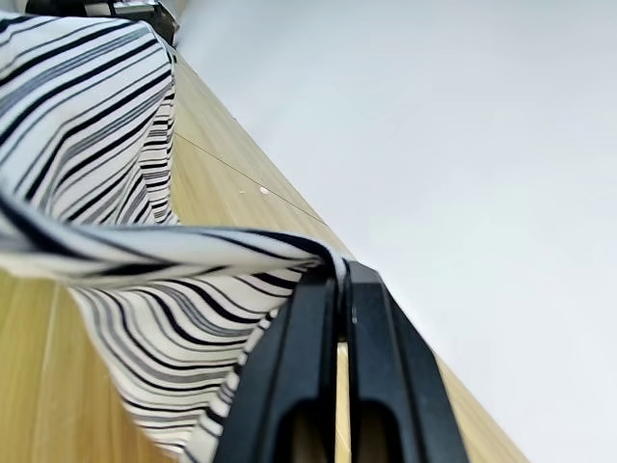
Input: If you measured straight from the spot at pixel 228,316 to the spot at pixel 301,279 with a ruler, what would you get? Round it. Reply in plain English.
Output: Roughly 0.03 m.
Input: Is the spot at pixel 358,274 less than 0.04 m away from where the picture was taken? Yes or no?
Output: no
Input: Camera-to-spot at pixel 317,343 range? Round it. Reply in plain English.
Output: That's 0.06 m.
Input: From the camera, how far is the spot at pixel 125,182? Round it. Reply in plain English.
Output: Looks like 0.19 m.
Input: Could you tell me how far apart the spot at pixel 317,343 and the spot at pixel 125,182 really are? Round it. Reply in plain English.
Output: roughly 0.19 m
